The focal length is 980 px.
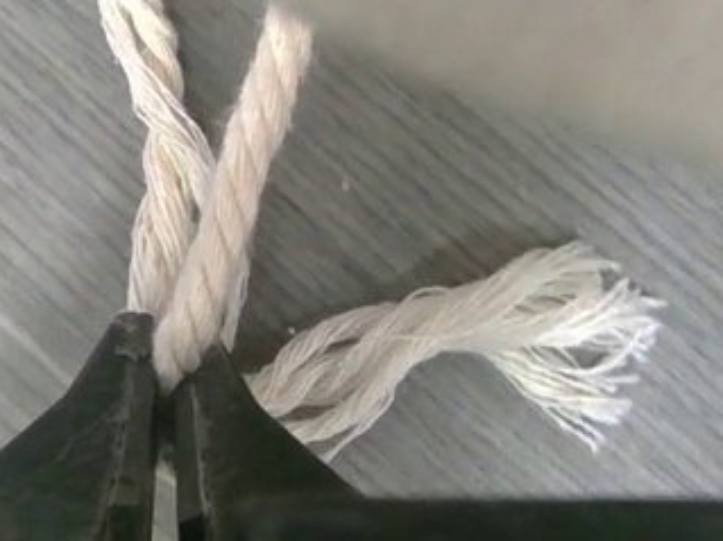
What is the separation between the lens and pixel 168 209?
15.0cm

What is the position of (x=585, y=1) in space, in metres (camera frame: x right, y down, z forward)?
(0.032, -0.040, 0.152)

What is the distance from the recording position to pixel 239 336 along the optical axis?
15.7 cm

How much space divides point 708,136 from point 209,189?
7.4cm

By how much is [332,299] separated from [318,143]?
0.025m

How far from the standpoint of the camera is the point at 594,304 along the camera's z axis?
0.510 ft

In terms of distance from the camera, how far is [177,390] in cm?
12.9

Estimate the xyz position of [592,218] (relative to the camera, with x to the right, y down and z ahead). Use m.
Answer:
(0.034, -0.008, 0.156)

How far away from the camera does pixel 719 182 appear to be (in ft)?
0.513

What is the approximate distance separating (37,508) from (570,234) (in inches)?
3.98

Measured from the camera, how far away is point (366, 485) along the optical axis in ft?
0.525

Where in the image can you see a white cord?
(211, 198)

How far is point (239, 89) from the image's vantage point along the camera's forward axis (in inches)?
5.96

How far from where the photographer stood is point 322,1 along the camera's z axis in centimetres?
15.2

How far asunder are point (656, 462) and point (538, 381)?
0.022 m
